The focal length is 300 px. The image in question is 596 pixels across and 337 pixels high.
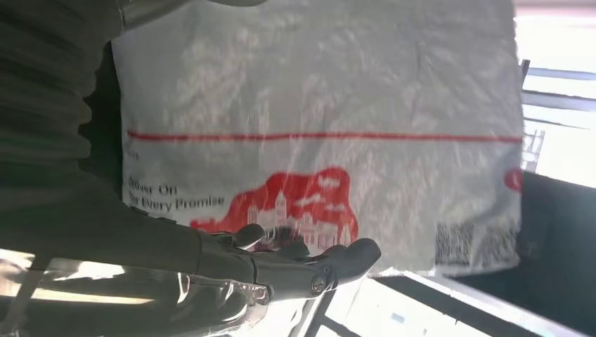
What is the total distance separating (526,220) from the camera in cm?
28.1

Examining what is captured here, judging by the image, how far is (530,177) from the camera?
0.297m
